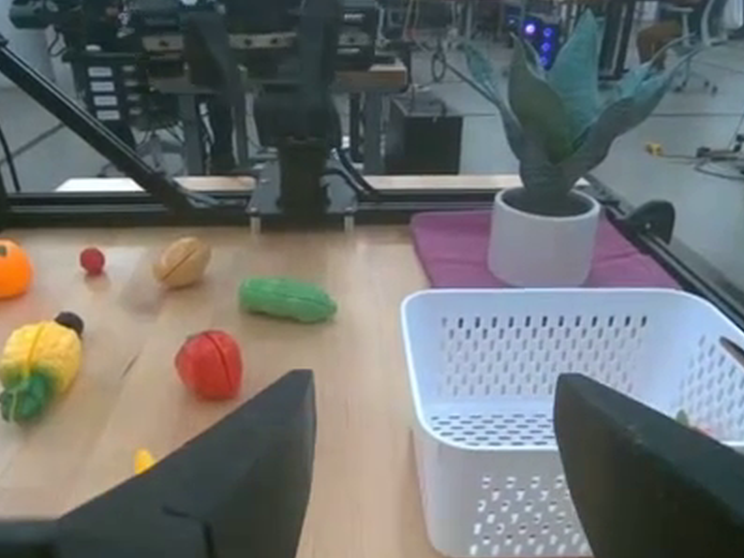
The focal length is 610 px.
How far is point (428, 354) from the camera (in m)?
0.407
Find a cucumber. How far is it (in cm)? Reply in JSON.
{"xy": [276, 296], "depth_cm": 52.1}
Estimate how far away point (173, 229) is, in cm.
70.5
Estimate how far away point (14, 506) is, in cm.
34.3
